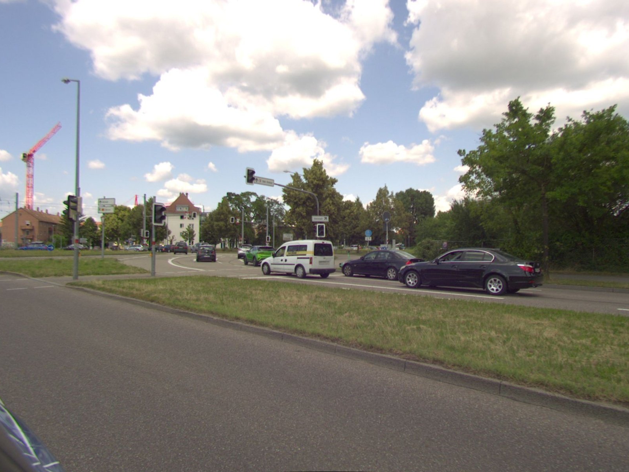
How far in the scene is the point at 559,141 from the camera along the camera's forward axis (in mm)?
17195

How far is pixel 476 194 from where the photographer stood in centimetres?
2330

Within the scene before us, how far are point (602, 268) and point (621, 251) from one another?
46.7 inches

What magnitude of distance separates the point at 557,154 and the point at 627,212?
28.2ft

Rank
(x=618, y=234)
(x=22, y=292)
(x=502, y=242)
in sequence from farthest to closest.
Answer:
(x=502, y=242) → (x=618, y=234) → (x=22, y=292)

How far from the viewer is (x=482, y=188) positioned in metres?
21.6

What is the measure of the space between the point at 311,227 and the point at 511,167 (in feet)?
80.1

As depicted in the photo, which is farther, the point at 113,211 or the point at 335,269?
the point at 113,211

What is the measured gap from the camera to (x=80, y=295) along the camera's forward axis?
437 inches

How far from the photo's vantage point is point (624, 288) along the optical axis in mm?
13924

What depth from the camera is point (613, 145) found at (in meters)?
14.4

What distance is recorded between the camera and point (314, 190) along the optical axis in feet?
138

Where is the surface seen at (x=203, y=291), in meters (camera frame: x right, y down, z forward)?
(-3.01, 1.46, 10.77)

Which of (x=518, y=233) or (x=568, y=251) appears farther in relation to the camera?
(x=518, y=233)

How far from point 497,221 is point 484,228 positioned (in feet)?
11.0

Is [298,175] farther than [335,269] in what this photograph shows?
Yes

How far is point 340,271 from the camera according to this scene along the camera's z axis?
1754cm

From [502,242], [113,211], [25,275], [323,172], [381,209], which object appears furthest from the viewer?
[381,209]

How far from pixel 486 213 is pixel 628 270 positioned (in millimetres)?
7186

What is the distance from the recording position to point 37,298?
1078 centimetres

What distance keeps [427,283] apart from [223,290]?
6.96 meters

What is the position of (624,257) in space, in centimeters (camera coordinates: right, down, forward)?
(1542, 104, 1887)

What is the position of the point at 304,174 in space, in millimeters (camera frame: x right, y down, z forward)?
(-983, -6149, 40190)
